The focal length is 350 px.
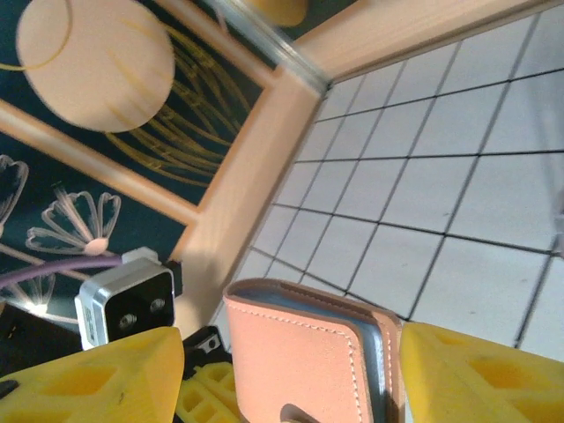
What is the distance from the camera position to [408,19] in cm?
55.7

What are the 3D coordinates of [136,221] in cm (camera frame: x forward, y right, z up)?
(68.6, -28.8, -1.3)

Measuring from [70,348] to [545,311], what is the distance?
35.0cm

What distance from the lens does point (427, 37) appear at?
0.566 metres

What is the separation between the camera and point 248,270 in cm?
67.5

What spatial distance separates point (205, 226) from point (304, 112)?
1.176 feet

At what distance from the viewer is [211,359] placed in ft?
0.667

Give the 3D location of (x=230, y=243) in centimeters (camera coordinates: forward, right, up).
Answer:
(78.1, -11.5, -6.4)

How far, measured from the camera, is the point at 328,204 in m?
0.568

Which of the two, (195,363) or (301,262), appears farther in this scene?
(301,262)

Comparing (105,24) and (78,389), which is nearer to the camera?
(78,389)

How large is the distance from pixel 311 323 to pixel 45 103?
683mm

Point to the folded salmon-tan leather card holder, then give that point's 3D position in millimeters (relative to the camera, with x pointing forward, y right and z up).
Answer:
(300,369), at (118, 6, -53)

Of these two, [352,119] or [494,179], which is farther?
[352,119]

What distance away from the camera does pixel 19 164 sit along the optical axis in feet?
1.929

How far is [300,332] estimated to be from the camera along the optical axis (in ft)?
0.376

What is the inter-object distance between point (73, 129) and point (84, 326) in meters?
0.560

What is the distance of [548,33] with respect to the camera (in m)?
0.389
